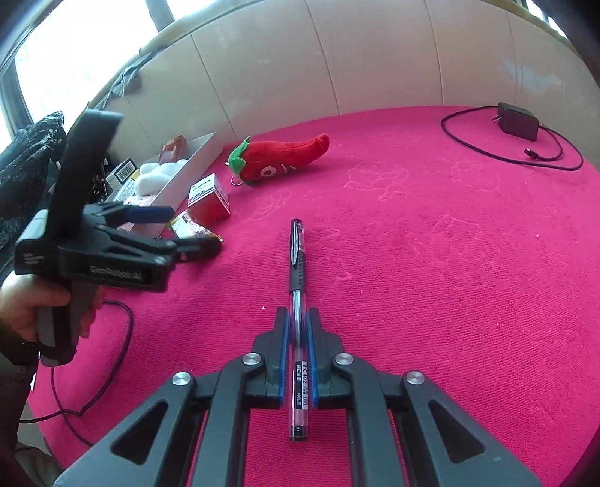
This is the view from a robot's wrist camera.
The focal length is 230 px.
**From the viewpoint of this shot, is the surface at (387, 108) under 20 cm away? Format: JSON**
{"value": false}

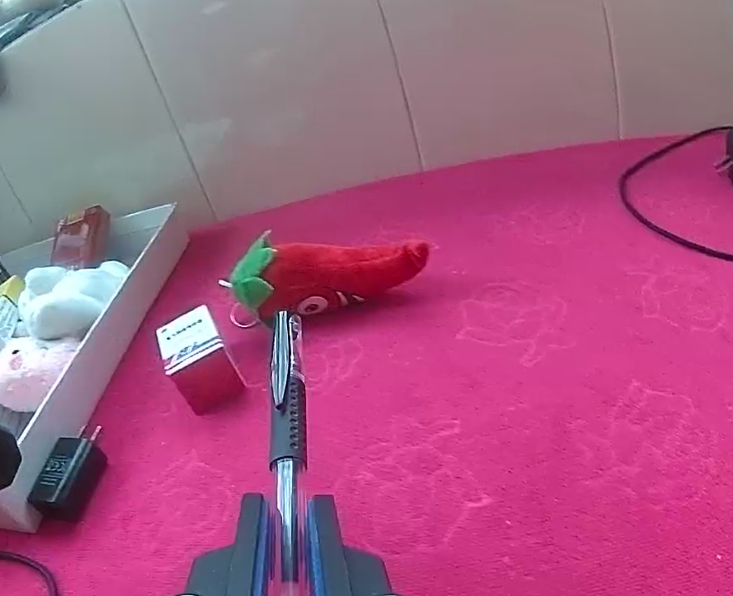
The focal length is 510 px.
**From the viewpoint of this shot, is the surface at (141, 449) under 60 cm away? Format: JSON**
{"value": true}

